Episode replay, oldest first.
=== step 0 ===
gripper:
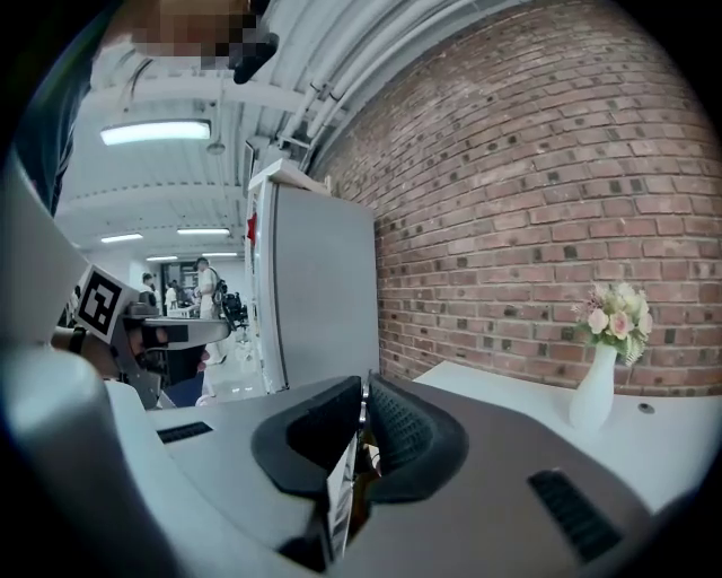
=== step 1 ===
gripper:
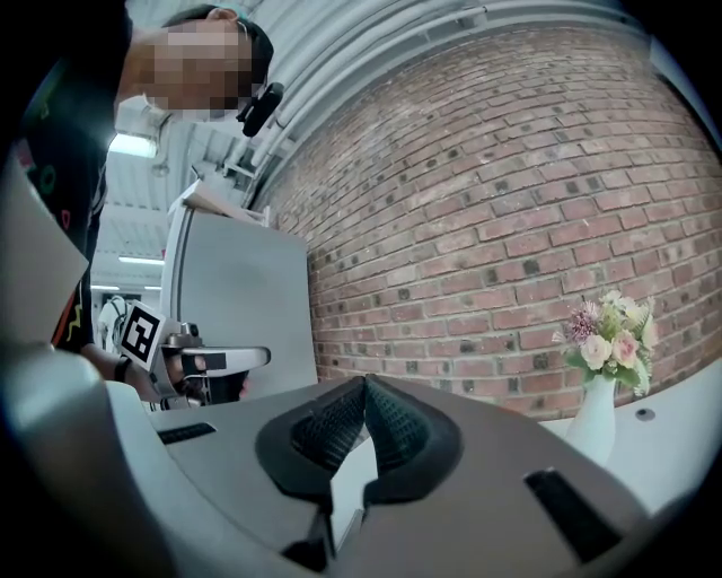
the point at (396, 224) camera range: 59 centimeters.
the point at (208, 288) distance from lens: 45 centimeters.
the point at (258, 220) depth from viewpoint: 120 centimeters.
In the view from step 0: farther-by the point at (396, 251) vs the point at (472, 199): 33 centimeters.
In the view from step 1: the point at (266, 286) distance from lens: 62 centimeters.
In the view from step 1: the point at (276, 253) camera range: 68 centimeters.
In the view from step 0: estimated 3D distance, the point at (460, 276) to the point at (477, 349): 29 centimeters.
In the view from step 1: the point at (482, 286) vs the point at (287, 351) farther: The point at (287, 351).
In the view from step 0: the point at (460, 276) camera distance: 62 centimeters.
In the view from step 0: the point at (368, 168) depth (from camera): 104 centimeters.
